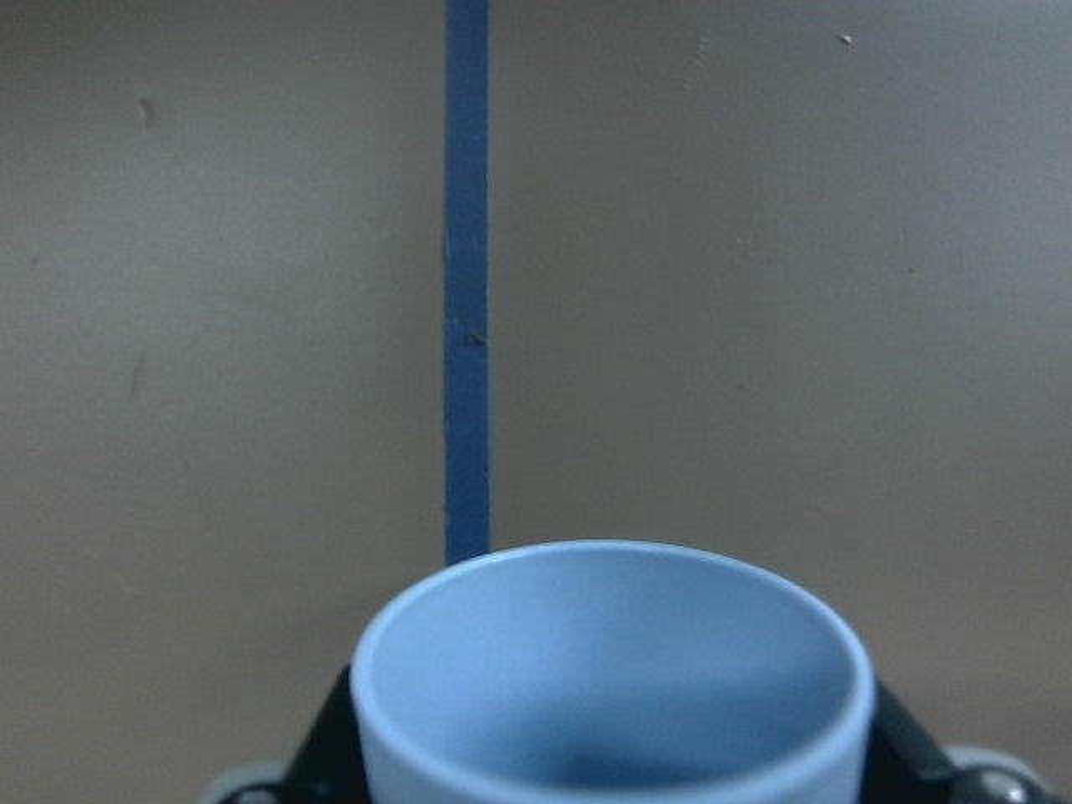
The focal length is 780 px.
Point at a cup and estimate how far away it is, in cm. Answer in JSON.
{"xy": [560, 670], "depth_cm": 14.5}
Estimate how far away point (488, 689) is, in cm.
14.2
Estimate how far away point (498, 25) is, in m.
0.186
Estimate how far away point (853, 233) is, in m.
0.189
